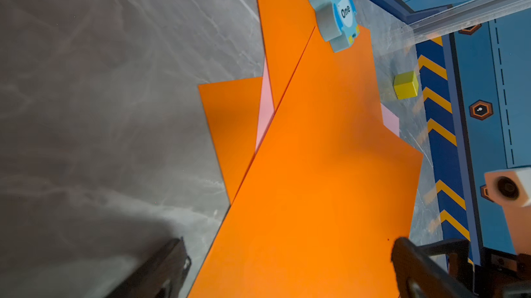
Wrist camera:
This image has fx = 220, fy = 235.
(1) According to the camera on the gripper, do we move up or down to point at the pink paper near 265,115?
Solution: up
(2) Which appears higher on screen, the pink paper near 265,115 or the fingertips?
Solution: the pink paper near 265,115
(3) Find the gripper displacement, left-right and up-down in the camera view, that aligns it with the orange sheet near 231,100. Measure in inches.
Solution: 1.3 inches left, then 1.8 inches up
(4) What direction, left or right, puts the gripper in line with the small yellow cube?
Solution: right
